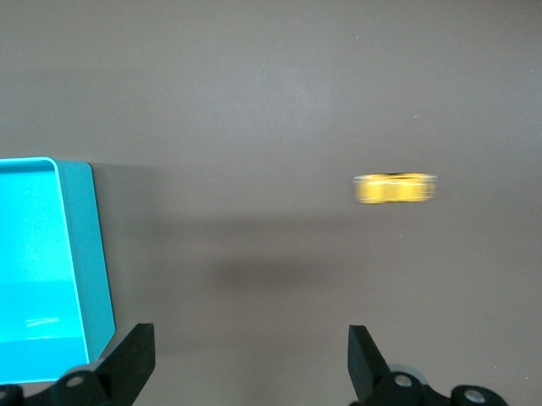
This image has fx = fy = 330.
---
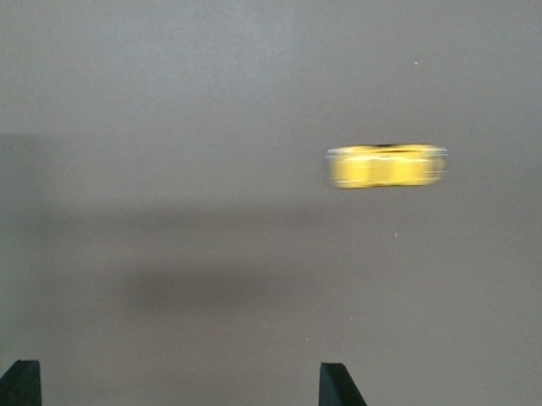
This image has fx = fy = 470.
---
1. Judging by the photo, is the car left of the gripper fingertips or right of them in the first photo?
right
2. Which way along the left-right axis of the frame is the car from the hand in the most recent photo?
right
